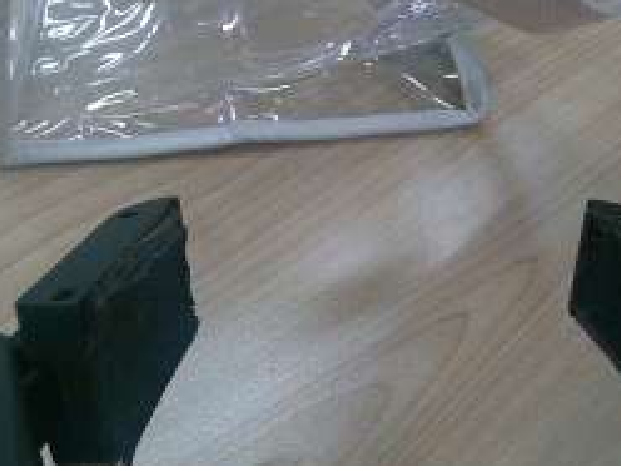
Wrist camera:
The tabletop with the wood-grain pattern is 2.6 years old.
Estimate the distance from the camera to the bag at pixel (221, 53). Approx. 25.7 centimetres
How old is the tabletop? The tabletop is 2.6 years old.
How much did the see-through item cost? Can't tell from the photo.
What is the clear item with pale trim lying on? It is lying on a surface with a wood-grain pattern.
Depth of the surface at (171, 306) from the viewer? Approx. 10.0 centimetres
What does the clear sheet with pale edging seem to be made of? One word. Plastic
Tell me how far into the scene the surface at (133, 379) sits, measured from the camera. Approx. 8.6 centimetres
